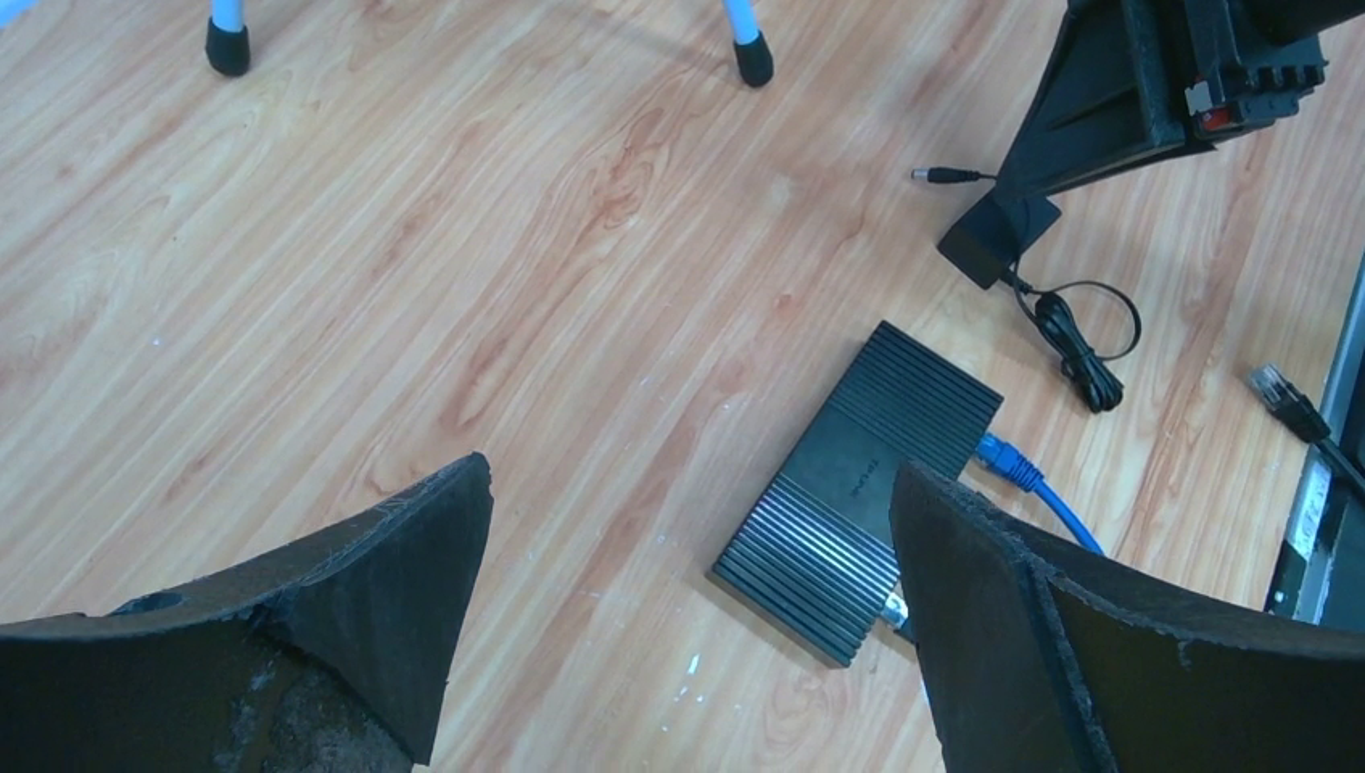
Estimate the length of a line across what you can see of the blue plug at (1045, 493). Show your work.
True span ≈ 5.9 cm
Endpoints: (980, 441), (1086, 526)
Apparent span = √((1086 − 980)² + (526 − 441)²) = 136 px
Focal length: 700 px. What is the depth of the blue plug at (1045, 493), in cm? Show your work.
Depth = focal length × true span ÷ apparent span = 700 × 5.9 ÷ 136 = 30.4 cm
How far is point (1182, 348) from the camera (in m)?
0.356
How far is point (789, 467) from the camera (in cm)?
29.4
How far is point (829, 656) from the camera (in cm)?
29.4
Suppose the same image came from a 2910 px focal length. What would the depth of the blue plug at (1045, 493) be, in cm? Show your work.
Depth = focal length × true span ÷ apparent span = 2910 × 5.9 ÷ 136 = 126.2 cm
